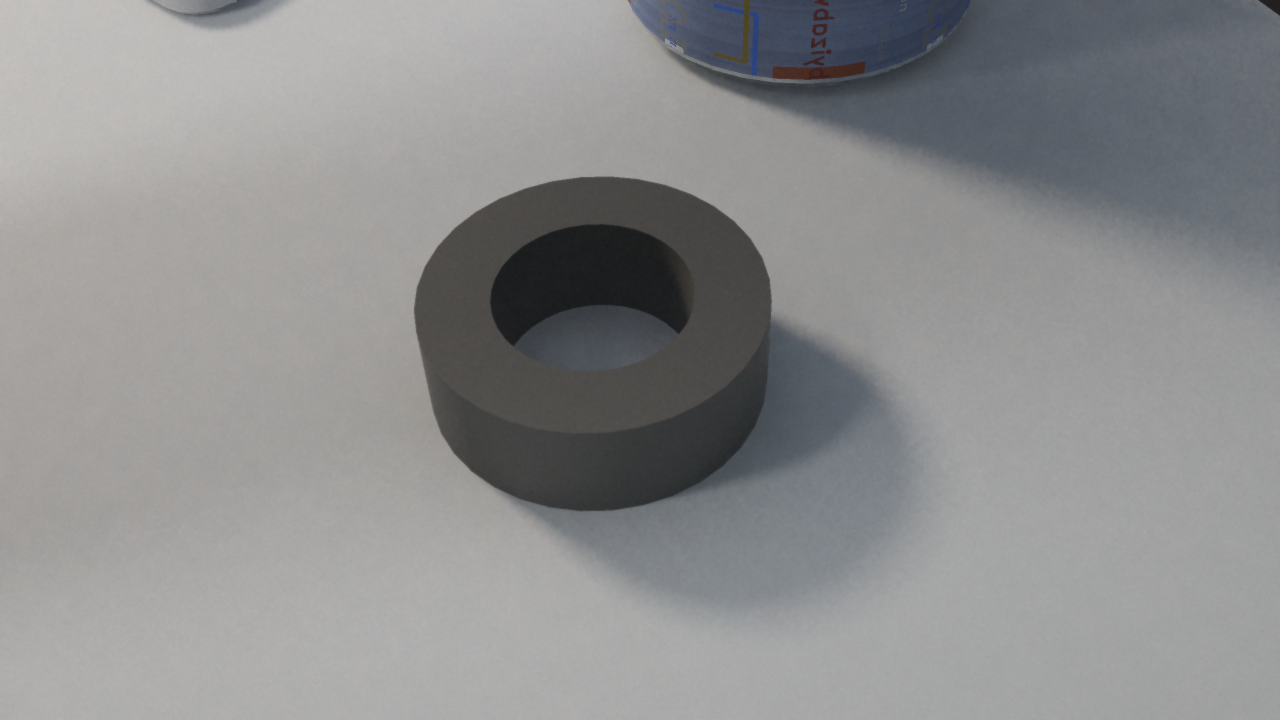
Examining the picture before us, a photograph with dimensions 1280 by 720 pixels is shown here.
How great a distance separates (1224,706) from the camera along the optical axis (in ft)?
0.63

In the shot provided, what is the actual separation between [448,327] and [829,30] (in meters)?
0.10

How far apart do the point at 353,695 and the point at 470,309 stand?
2.38 inches

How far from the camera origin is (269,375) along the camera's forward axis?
0.778ft

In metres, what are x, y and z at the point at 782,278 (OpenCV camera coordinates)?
(0.025, -0.014, 0.249)

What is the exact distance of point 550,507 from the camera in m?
0.22

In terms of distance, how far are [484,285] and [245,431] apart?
4.6 centimetres

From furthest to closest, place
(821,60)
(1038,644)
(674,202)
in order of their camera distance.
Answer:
(821,60), (674,202), (1038,644)

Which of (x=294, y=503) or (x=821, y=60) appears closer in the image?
(x=294, y=503)

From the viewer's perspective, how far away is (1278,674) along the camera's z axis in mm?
195

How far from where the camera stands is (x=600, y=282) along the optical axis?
242 millimetres

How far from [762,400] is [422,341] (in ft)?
0.18

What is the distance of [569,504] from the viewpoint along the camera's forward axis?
0.22 meters

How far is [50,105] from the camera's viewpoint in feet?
0.94

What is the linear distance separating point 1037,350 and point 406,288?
0.357 feet

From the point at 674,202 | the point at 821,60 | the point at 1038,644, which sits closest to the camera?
the point at 1038,644

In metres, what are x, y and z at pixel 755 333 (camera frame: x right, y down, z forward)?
(0.017, -0.004, 0.214)

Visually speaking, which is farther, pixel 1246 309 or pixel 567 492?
pixel 1246 309

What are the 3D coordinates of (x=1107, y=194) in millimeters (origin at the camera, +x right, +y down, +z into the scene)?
(86, -30, 261)

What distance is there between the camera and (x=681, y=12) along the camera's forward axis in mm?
278

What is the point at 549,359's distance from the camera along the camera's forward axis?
23.8 centimetres

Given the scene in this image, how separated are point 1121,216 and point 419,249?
12.7cm
